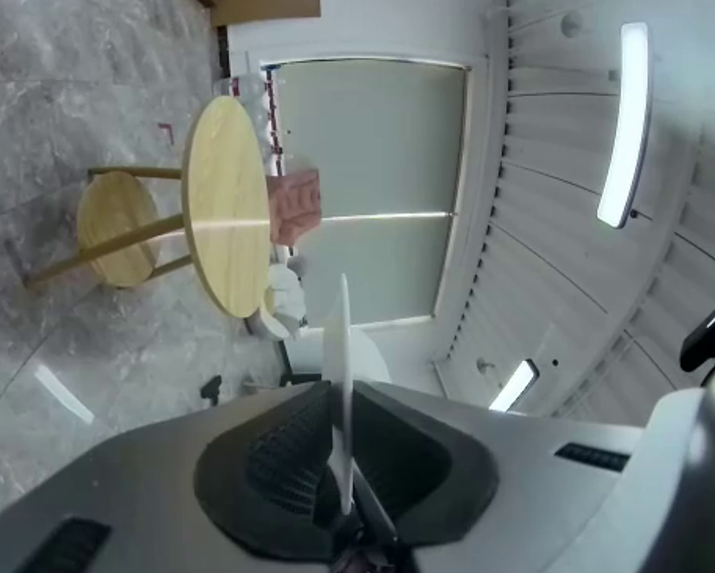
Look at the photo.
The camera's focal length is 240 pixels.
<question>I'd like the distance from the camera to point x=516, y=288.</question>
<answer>About 2275 millimeters</answer>
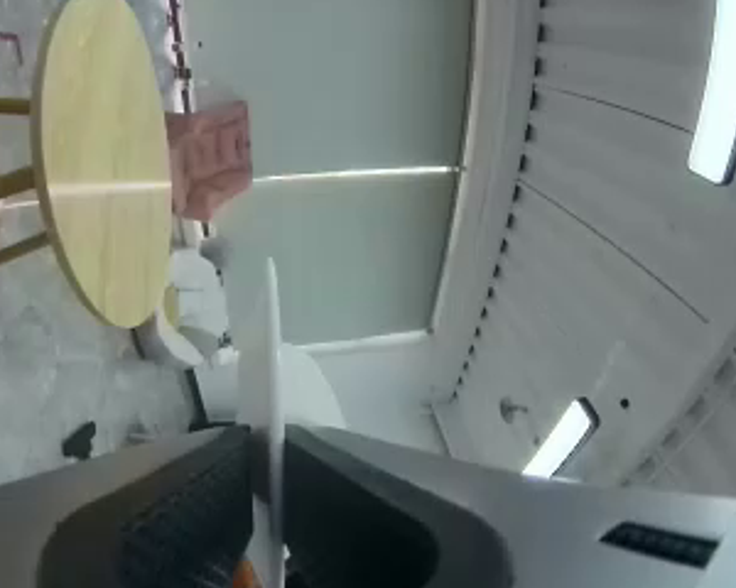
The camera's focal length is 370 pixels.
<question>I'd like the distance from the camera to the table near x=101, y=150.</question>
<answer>About 388 millimeters</answer>
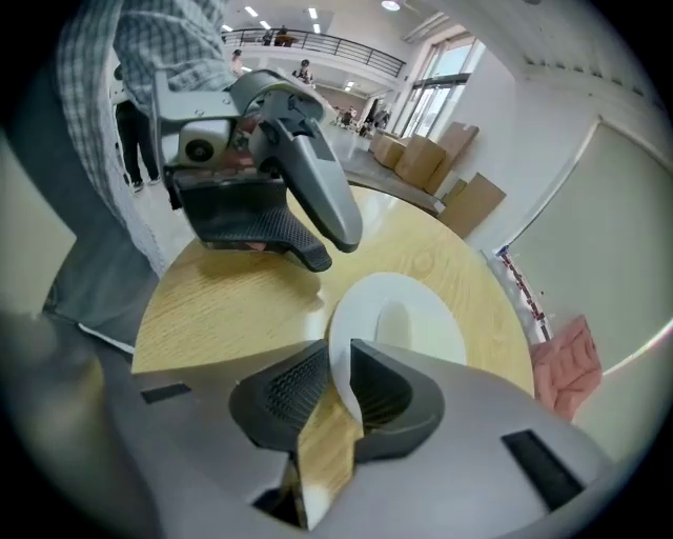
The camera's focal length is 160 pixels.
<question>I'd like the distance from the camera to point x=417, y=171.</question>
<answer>About 2077 millimeters</answer>
